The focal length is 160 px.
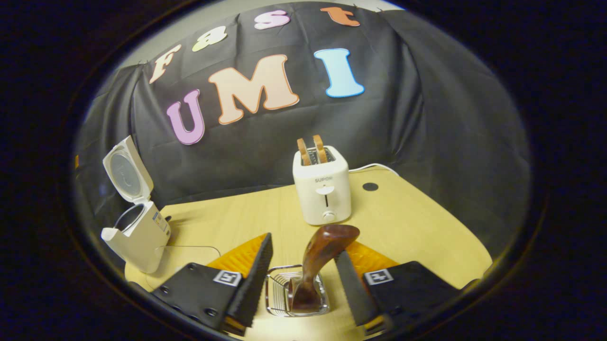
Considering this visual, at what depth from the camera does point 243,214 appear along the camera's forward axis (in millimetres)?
428

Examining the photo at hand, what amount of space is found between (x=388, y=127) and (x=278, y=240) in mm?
636

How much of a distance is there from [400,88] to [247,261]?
79.5 cm

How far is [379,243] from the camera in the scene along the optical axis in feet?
0.823

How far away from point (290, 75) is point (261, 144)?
0.361 m

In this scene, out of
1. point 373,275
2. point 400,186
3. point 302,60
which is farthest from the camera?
point 302,60

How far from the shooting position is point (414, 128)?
1.760ft

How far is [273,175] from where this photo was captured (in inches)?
26.79

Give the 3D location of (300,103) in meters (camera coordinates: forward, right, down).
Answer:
(0.555, -0.008, -0.323)

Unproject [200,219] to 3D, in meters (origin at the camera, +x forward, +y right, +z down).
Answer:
(0.422, -0.358, 0.181)

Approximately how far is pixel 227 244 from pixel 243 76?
0.676m

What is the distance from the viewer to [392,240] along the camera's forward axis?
24.6 centimetres

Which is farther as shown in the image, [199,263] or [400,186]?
[400,186]

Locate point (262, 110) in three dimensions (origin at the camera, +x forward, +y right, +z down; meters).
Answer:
(0.549, -0.162, -0.293)

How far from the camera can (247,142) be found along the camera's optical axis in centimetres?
60.6

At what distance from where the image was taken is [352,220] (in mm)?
334

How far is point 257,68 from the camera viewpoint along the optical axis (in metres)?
0.463

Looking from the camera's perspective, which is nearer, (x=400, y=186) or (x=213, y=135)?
(x=400, y=186)

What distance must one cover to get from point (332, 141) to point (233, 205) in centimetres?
47.7

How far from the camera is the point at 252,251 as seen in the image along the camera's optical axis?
10.0cm

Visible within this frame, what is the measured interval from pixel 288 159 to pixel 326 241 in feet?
1.895

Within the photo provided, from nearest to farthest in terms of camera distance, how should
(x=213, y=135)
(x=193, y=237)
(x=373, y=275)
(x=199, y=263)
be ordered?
1. (x=373, y=275)
2. (x=199, y=263)
3. (x=193, y=237)
4. (x=213, y=135)

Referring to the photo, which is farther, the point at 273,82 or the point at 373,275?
the point at 273,82
